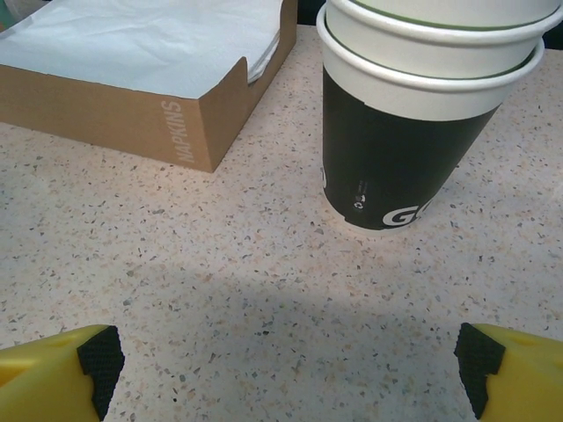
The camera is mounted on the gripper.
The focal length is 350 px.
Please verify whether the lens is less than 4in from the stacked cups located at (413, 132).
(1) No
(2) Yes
1
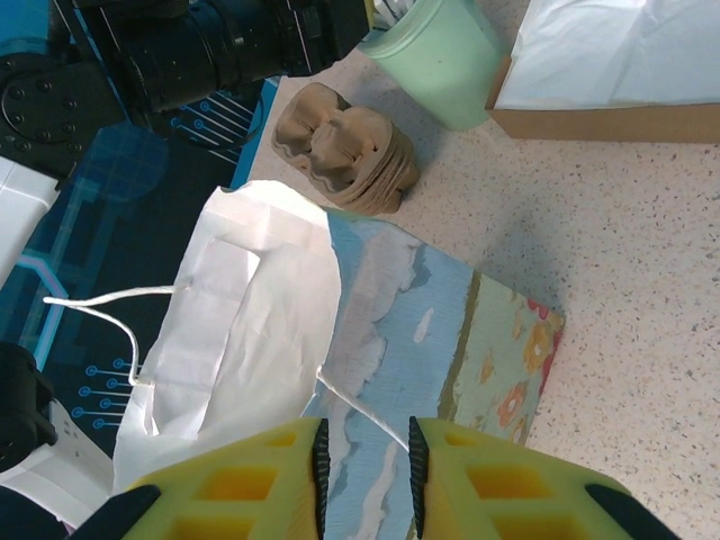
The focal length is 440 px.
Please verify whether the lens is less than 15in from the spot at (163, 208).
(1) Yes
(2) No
2
